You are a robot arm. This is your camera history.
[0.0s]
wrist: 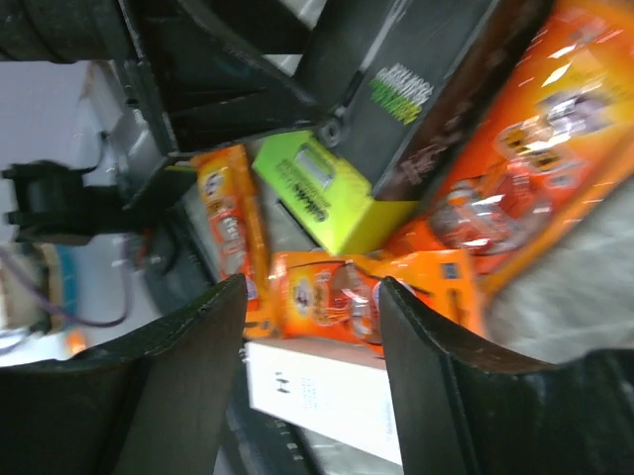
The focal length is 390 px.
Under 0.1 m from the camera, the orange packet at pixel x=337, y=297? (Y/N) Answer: N
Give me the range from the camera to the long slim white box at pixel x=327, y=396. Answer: About 0.270 m
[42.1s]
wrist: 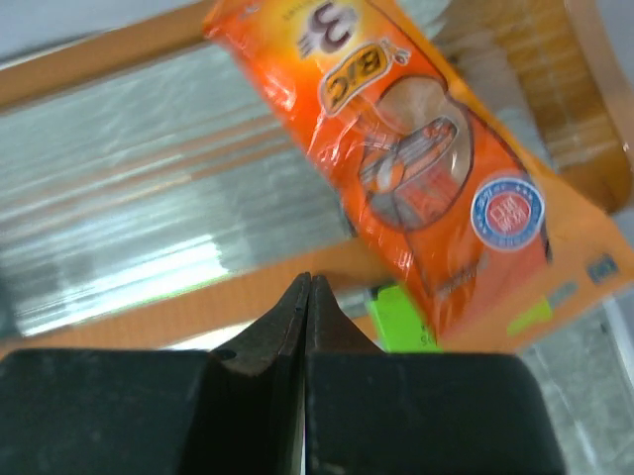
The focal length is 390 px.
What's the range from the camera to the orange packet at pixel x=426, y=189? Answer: About 0.137 m
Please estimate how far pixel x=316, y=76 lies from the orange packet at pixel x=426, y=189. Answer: About 0.059 m
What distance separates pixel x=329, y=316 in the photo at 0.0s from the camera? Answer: About 0.285 m
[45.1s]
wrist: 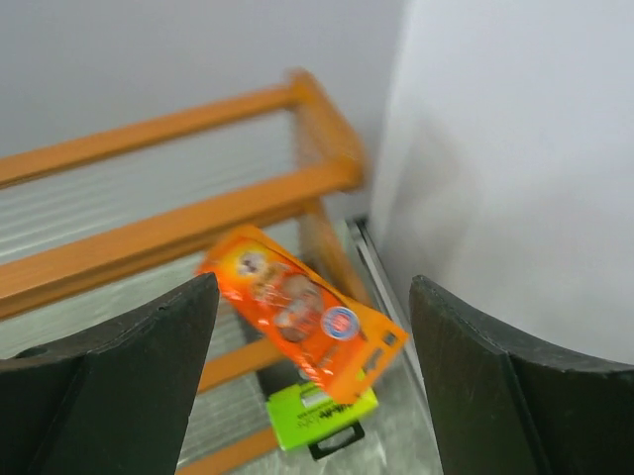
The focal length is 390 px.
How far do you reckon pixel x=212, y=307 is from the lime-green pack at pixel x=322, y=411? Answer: About 0.261 m
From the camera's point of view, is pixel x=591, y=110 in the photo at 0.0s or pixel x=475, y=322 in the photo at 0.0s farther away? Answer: Pixel x=475, y=322 in the photo at 0.0s
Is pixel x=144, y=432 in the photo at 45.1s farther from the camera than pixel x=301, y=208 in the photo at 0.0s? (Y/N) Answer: N
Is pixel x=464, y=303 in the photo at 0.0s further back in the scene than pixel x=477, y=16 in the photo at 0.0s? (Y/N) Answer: Y
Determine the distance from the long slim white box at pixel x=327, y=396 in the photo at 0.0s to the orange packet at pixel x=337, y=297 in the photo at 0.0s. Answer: About 0.069 m
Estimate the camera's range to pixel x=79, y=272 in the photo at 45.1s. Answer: About 0.204 m
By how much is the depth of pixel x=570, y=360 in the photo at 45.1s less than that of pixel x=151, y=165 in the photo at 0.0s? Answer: 0.324 m
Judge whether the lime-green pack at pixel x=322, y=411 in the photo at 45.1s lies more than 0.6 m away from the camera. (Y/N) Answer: N
